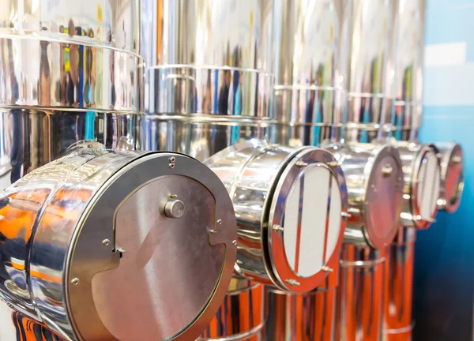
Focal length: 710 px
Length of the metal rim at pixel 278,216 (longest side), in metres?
Looks like 0.24 m.
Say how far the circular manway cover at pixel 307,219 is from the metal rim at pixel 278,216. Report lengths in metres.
Close to 0.11 m.
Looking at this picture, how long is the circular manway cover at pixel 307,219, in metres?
Looks like 0.25 m.
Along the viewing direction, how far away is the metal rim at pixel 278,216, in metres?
1.17 m, roughly.
